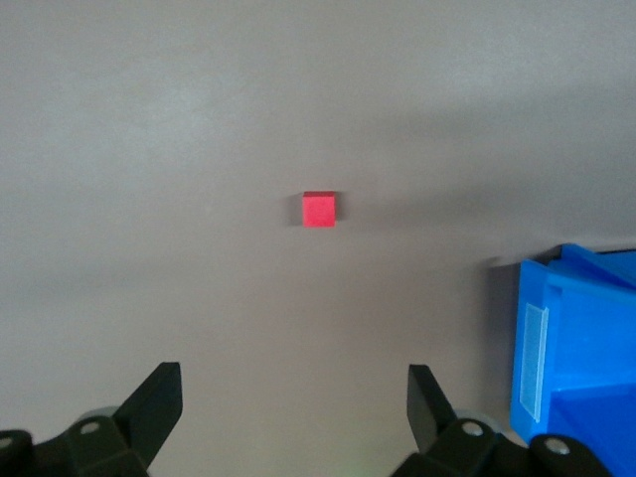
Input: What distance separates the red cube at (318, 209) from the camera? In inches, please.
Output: 16.5
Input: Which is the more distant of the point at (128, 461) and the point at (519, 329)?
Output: point at (519, 329)
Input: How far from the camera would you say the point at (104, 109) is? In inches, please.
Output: 15.9
